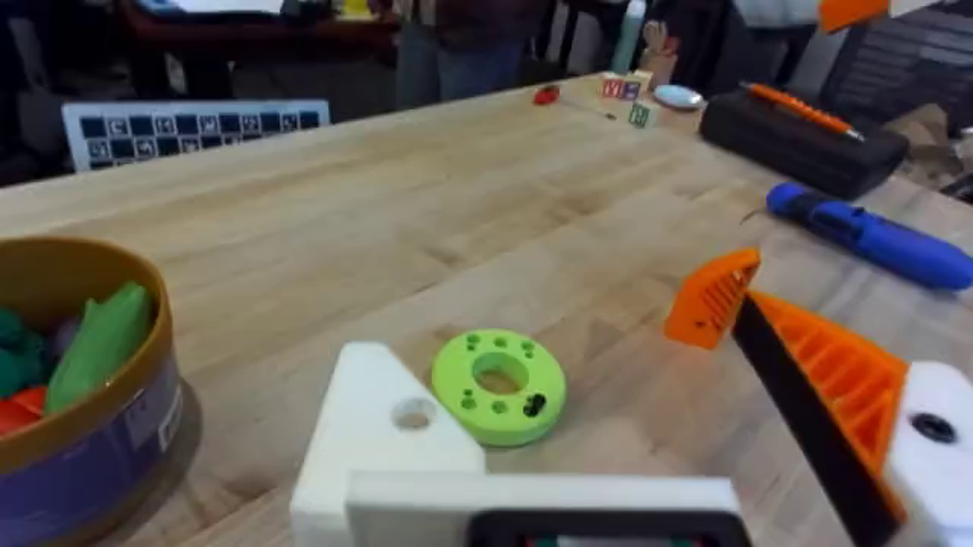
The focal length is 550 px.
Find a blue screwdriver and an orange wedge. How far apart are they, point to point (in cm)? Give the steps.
Blue screwdriver: at (867, 236), depth ≈ 58.6 cm
Orange wedge: at (712, 298), depth ≈ 41.8 cm
Gap across the image ≈ 24.2 cm
Depth gap = 58.6 - 41.8 = 16.8 cm
Straight-line distance = √(gap across the image² + depth gap²) = √(24.2² + 16.8²) = 29.5 cm
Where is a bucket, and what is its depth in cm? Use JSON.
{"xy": [105, 447], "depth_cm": 23.7}
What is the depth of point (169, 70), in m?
2.265
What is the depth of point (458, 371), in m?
0.363
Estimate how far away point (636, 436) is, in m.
0.363
